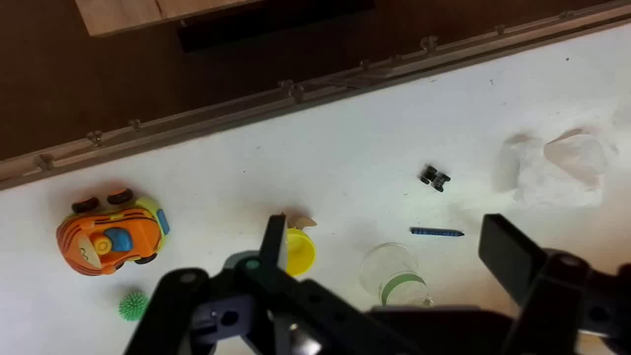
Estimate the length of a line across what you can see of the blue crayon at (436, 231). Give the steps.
Physical size ≈ 8.3 cm
Opposite edges: (410, 230), (463, 233)
Apparent size = √((463 - 410)² + (233 - 230)²) = 53 px
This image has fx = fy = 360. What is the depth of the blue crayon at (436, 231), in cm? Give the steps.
Depth = focal length × physical size / apparent size = 360 × 8.3 / 53 = 56.4 cm
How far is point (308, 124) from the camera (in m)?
0.469
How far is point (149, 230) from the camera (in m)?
0.434
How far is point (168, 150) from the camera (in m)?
0.455
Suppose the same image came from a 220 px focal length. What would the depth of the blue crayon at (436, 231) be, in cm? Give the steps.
Depth = focal length × physical size / apparent size = 220 × 8.3 / 53 = 34.5 cm
